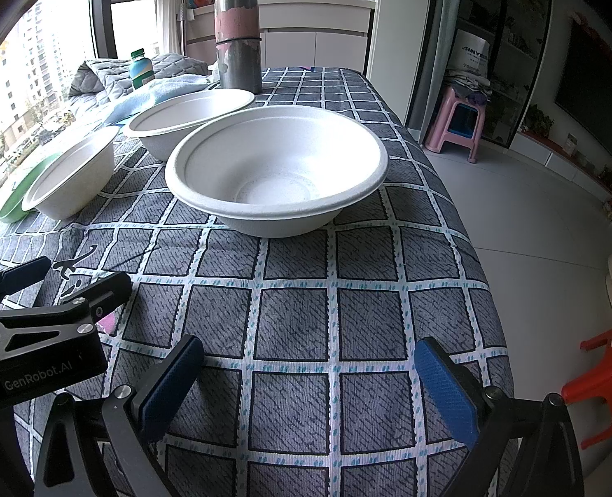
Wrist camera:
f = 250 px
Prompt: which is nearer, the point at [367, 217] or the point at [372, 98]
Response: point at [367, 217]

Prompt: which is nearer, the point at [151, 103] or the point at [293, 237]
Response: point at [293, 237]

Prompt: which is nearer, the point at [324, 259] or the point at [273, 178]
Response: point at [324, 259]

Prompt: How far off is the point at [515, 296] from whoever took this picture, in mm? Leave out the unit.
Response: 779

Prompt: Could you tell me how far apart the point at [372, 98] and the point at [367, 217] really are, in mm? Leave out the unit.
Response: 300

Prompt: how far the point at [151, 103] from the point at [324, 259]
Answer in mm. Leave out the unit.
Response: 486

